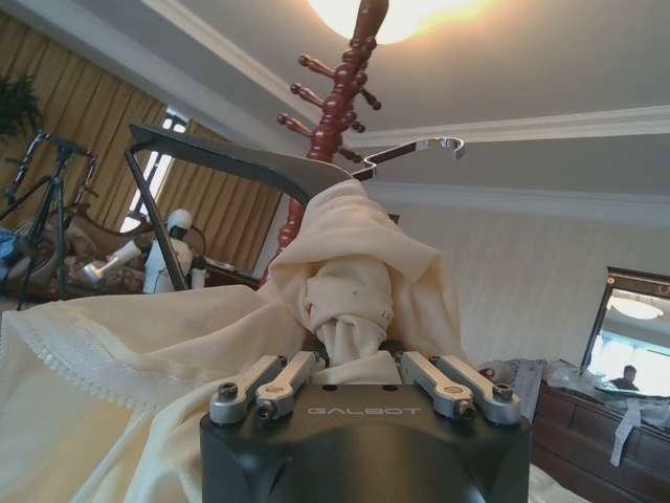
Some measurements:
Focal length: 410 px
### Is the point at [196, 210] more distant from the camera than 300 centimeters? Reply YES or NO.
YES

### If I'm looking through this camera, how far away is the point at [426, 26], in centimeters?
242.6 centimeters

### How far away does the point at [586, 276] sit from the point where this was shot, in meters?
3.322 meters

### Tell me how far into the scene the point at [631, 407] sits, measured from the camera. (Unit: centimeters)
245.4 centimeters

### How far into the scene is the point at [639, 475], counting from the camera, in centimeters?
235.3 centimeters

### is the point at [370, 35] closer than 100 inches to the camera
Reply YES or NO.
YES

